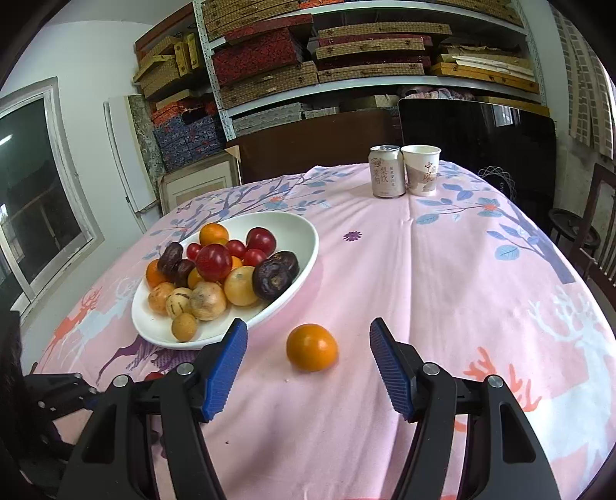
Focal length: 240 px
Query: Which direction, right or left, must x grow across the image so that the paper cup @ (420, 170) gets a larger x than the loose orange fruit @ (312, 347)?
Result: Right
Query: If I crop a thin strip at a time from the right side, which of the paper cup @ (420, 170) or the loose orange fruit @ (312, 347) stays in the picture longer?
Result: The loose orange fruit
